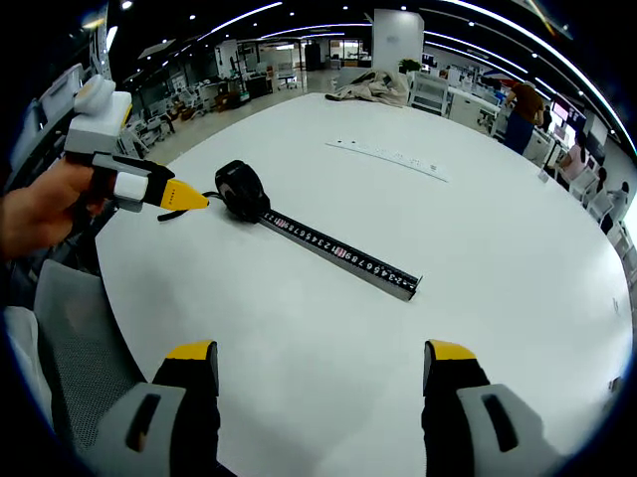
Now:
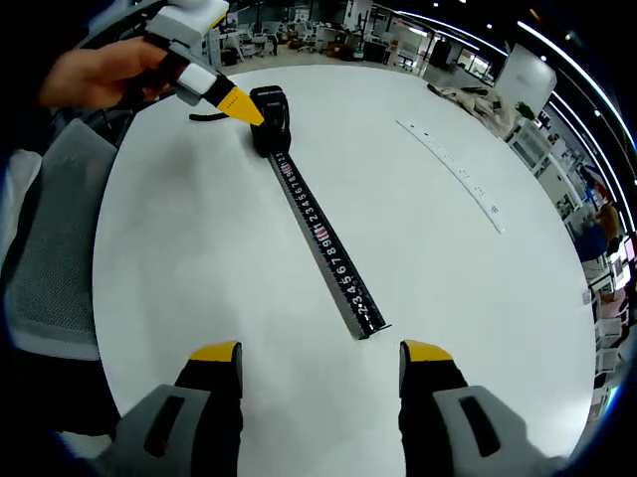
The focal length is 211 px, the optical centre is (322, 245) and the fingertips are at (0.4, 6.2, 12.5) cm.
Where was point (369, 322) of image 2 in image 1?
[408, 285]
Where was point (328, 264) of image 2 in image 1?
[359, 267]
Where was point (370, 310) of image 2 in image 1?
[403, 277]
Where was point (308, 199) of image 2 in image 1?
[314, 235]
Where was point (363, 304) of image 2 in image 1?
[397, 277]
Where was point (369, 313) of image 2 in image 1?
[404, 279]
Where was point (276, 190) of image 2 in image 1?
[284, 242]
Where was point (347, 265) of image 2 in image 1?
[371, 261]
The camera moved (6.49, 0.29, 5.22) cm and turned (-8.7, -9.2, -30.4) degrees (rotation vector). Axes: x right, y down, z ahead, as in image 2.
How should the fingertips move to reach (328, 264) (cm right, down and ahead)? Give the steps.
In image 1: (359, 267)
Lens distortion: small
Corrected for the turn = (359, 267) rotated by (8.7, 9.2, 30.4) degrees = (385, 262)
Disparity in x = 385 - 328 = 57 px
Pixels from centre = 385 - 322 = 63 px
Depth = (focal length · move right - pixels from centre · move ahead) / disparity = (211 · 6.49 - 63 · 5.22) / 57 = (1369.39 - 328.86) / 57 = 1040.53 / 57 = 18.3 cm
Right of the camera = (x - centre x) · depth / focal length = (328 - 322) · 18.3 / 211 = 0.5 cm
Down from the camera = (y - centre y) · depth / focal length = (264 - 245) · 18.3 / 211 = 1.6 cm
Offset = (right, down, depth) - fingertips = (0.5, 1.6, 18.3) - (0.4, 6.2, 12.5) = (0.1, -4.6, 5.8) cm
Between the fingers? no
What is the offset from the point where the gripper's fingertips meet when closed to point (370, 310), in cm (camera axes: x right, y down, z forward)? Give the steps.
In image 1: (403, 277)
Lens distortion: small
Corrected for the turn = (403, 277) rotated by (8.7, 9.2, 30.4) degrees = (419, 294)
Disparity in x = 419 - 370 = 49 px
Pixels from centre = 419 - 322 = 97 px
Depth = (focal length · move right - pixels from centre · move ahead) / disparity = (211 · 6.49 - 97 · 5.22) / 49 = (1369.39 - 506.34) / 49 = 863.05 / 49 = 17.6 cm
Right of the camera ≈ 4.2 cm
Down from the camera ≈ 5.7 cm
Offset = (right, down, depth) - fingertips = (4.2, 5.7, 17.6) - (0.4, 6.2, 12.5) = (3.8, -0.5, 5.1) cm
Between the fingers? no
